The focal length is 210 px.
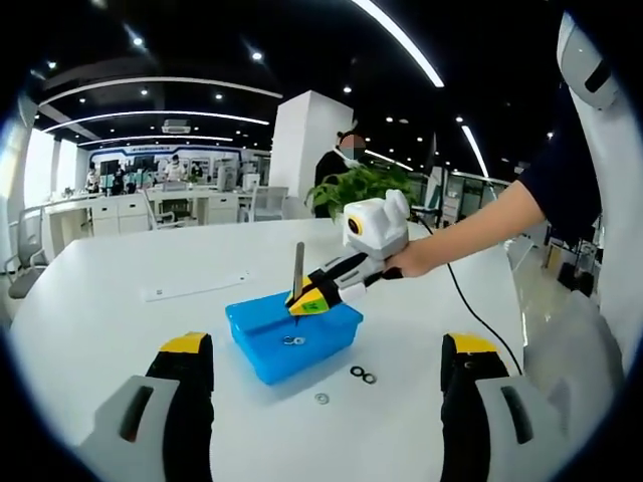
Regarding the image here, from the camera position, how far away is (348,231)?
289mm

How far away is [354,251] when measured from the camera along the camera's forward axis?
30.1 centimetres

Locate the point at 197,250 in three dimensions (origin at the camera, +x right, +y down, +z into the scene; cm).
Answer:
(-40.7, 2.9, 58.7)

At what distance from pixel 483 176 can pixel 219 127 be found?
7007mm

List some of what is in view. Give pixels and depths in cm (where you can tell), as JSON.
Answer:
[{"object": "cable", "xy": [465, 302]}, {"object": "green plant", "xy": [367, 185], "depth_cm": 68.7}]

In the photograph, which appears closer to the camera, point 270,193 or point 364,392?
point 364,392

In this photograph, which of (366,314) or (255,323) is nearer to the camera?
(255,323)

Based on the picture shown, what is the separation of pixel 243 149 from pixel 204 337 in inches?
247.28

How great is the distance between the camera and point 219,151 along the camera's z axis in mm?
5139

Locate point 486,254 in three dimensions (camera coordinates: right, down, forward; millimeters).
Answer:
(931, 76, 965)

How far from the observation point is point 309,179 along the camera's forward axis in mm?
3227

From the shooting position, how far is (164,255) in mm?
496

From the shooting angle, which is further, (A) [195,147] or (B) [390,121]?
(A) [195,147]

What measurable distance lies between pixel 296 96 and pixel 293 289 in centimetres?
384.4

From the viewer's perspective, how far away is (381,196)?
615mm

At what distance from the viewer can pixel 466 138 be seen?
11.491 ft

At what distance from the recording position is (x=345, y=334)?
0.906ft

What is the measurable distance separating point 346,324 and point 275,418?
0.507 ft
